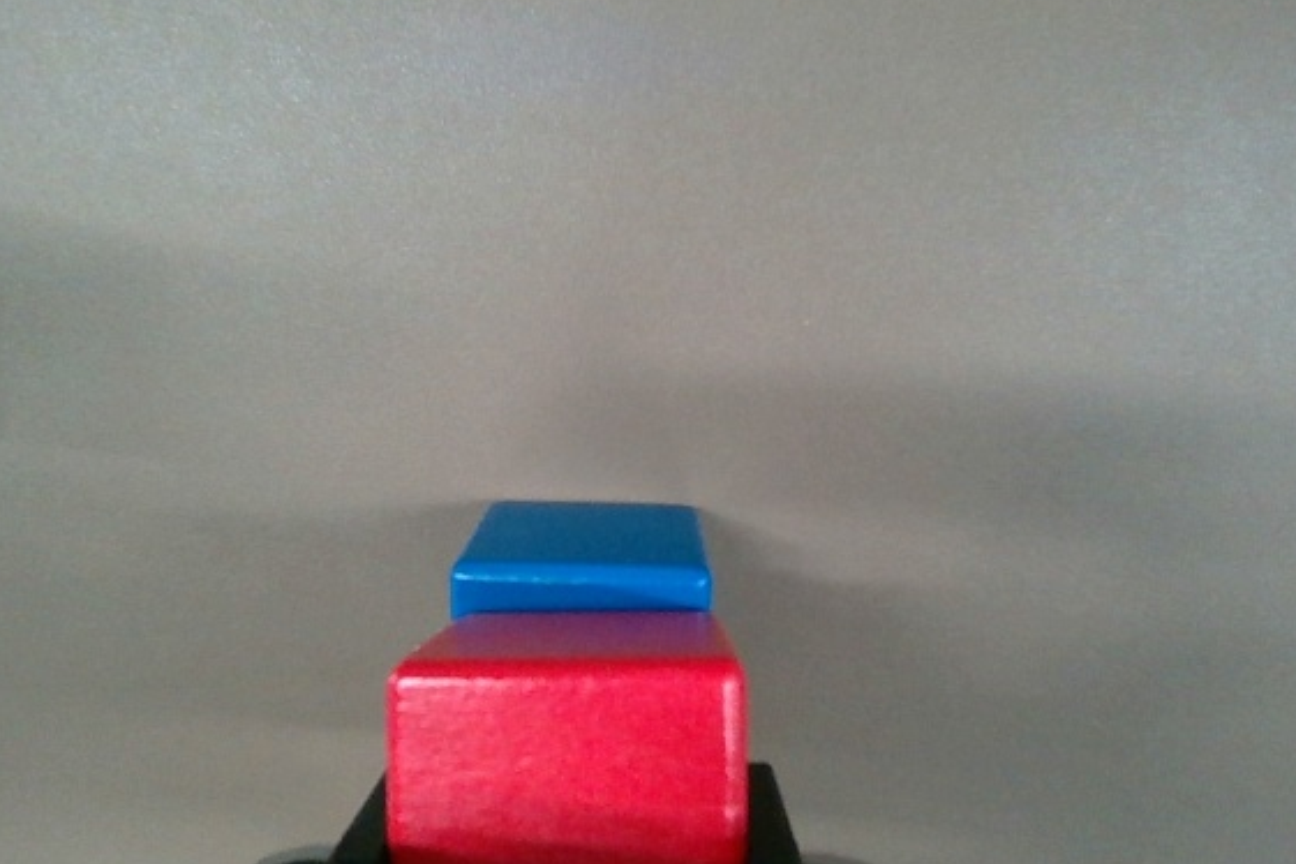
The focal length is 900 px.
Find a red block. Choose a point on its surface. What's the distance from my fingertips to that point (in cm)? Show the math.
Where the fingertips would meet: pixel (589, 809), depth ≈ 16.4 cm
Red block: pixel (567, 775), depth ≈ 12.2 cm
Forward = object depth - fingertip depth = 12.2 - 16.4 = -4.2 cm
Right of the fingertips ≈ 0.0 cm
Down from the fingertips ≈ -2.0 cm
Total distance = √(forward² + right² + down²) = √((-4.2)² + 0.0² + (-2.0)²) = 4.7 cm
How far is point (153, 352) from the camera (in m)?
0.201
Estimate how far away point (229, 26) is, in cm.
18.4
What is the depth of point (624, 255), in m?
0.194
